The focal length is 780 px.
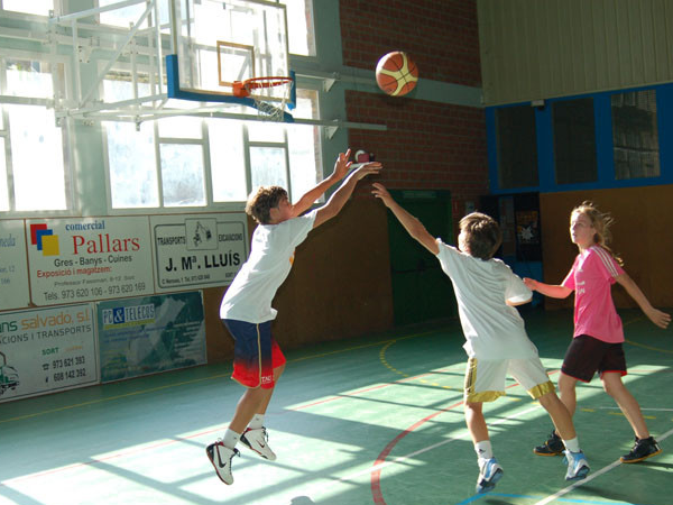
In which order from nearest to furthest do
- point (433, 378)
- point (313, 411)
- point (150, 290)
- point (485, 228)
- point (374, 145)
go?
point (485, 228) < point (313, 411) < point (433, 378) < point (150, 290) < point (374, 145)

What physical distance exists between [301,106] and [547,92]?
6179 millimetres

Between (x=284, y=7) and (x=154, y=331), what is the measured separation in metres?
5.12

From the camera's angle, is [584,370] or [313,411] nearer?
[584,370]

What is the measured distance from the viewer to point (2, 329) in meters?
10.1

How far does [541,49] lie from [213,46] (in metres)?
10.0

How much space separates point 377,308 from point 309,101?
13.9ft

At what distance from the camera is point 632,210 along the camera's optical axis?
1633 cm

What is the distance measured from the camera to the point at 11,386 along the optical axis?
33.3ft

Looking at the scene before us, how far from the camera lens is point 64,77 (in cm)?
1094

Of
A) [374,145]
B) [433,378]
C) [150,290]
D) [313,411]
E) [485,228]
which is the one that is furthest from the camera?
[374,145]

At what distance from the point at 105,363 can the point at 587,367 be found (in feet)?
25.3

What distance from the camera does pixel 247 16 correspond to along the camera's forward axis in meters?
10.3

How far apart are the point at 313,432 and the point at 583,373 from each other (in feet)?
9.09

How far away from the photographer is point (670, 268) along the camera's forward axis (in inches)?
629

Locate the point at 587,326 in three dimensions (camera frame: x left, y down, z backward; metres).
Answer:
(-1.75, 0.51, -5.44)

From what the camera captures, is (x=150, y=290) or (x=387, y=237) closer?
(x=150, y=290)

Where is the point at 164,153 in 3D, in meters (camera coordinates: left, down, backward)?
(2.66, -1.53, -11.95)

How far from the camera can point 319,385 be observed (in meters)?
9.72

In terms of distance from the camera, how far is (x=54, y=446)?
7.43 meters

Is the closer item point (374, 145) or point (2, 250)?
point (2, 250)

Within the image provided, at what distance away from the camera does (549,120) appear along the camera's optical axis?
1739 centimetres

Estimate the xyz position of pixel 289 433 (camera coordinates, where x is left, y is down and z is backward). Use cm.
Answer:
(43, 169, -722)
